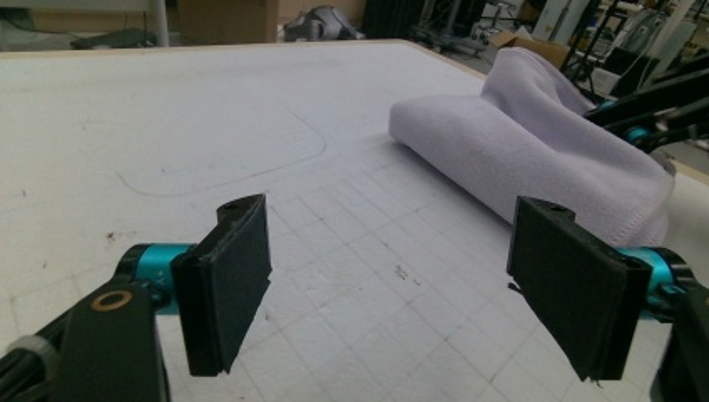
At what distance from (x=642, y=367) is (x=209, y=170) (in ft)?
0.856

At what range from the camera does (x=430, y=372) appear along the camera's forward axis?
15.3cm

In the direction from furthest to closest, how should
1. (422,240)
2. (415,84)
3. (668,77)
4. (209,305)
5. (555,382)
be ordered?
(415,84) → (668,77) → (422,240) → (555,382) → (209,305)

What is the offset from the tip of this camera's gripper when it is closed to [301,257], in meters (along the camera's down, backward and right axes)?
(0.022, -0.076, -0.037)

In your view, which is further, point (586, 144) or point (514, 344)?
point (586, 144)

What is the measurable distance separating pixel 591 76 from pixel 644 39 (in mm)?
508

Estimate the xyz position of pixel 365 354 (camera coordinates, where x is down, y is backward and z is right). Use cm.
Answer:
(6.5, -15.4, 0.4)

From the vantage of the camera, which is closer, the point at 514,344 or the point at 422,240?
the point at 514,344

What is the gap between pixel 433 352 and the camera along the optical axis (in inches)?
6.32

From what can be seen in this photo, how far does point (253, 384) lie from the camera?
13.5cm

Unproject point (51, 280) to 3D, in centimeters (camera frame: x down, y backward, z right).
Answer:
(3.3, -15.1, -12.8)

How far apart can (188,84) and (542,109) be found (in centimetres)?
29.7

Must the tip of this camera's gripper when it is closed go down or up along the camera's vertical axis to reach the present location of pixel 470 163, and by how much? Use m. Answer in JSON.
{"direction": "up", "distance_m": 0.034}

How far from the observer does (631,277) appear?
6.4cm

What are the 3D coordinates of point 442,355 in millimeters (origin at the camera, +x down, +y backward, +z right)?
(68, -160, 39)

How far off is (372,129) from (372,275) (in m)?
0.168

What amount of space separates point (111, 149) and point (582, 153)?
31.6 centimetres

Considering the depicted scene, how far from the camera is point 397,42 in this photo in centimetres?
59.9

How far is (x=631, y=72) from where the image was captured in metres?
2.727

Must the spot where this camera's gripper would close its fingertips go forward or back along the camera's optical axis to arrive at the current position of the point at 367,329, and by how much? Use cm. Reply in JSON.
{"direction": "forward", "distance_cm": 5.0}

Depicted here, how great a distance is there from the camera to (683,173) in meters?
0.387

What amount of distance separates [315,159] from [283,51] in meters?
0.244

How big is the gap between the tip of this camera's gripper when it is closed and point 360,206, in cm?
11.9

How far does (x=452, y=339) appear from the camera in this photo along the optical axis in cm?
16.8

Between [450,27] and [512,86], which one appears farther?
[450,27]

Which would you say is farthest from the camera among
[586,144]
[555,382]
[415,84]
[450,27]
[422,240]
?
[450,27]

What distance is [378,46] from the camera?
21.82 inches
